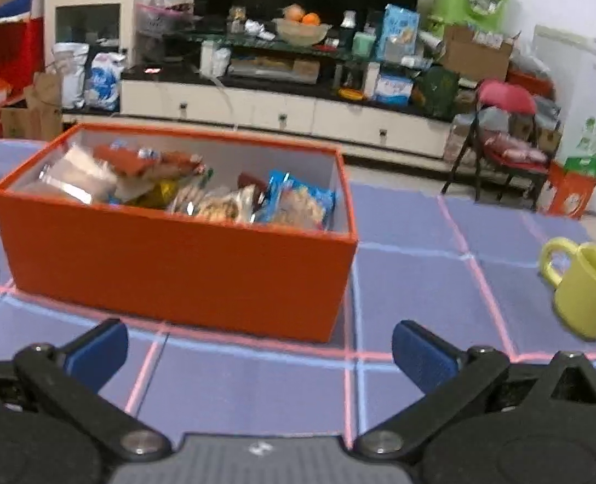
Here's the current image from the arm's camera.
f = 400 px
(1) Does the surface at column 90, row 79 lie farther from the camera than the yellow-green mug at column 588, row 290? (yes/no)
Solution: yes
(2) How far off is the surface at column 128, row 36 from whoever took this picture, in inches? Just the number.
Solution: 58.9
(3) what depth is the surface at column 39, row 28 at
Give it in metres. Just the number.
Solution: 1.435
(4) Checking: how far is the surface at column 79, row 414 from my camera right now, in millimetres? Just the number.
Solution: 61
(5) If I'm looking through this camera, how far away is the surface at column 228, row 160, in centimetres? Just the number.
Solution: 41.8
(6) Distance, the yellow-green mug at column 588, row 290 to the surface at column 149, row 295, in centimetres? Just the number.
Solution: 42.9
